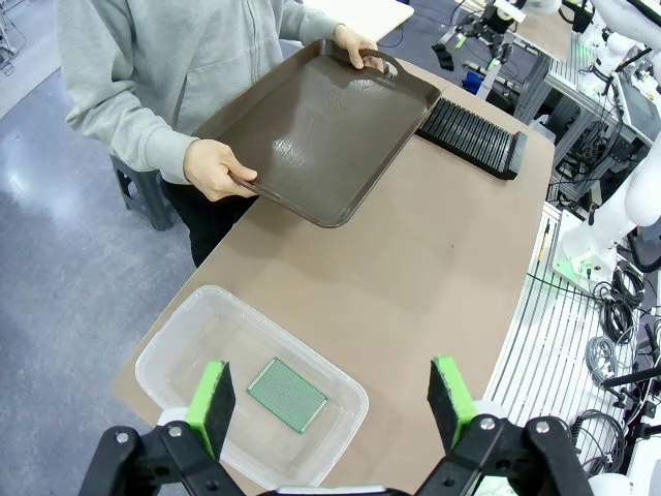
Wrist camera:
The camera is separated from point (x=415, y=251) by seventy-six centimetres.
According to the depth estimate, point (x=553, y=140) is one hundred ninety-eight centimetres from the camera.
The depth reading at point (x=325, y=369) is fifty-four centimetres.
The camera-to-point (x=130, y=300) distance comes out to one hundred forty-nine centimetres.
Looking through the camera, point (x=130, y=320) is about one hundred forty-five centimetres away.
